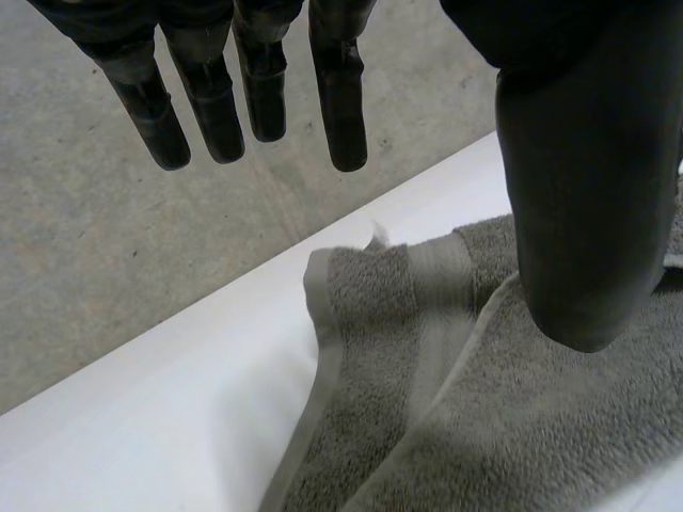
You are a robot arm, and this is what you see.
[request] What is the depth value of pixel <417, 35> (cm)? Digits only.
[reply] 70.1
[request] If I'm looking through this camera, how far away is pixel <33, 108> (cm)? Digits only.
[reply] 48.5
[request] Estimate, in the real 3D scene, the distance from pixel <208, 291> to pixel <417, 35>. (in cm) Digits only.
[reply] 53.9
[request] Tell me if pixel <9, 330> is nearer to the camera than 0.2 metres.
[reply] nope
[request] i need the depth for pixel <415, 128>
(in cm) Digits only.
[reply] 72.4
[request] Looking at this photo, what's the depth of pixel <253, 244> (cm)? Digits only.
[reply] 62.4
